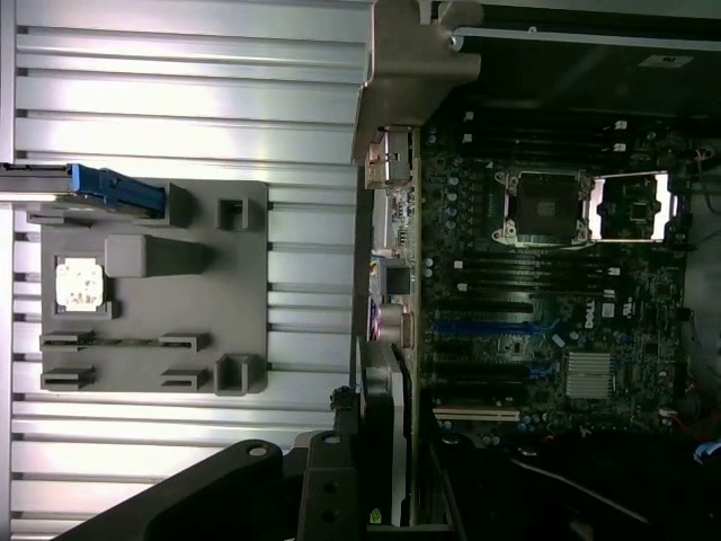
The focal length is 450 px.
[request] i need the depth for the surface at column 152, row 470
(in inches) Round it. Format: JSON
[reply] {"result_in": 17}
[request] what is distance of the surface at column 309, row 47 to the camera
(in inches) Round it. Format: JSON
[reply] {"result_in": 17}
[request] How far does the camera sit from the surface at column 270, row 478? (in inches) Round it. Format: JSON
[reply] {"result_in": 4}
[request] Please report the distance between the lens and the surface at column 135, row 356. (in inches) Round it. Format: JSON
[reply] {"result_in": 17}
[request] How far is the surface at column 274, row 344 from where the picture was taken? (in inches) Round it. Format: JSON
[reply] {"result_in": 17}
[request] Compute the depth of the surface at column 158, row 215 in camera coordinates. (in inches) Round it. Format: JSON
[reply] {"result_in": 15}
[request] How far is the surface at column 482, row 179 from me, looking through this camera? (in inches) Round it. Format: JSON
[reply] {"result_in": 16}
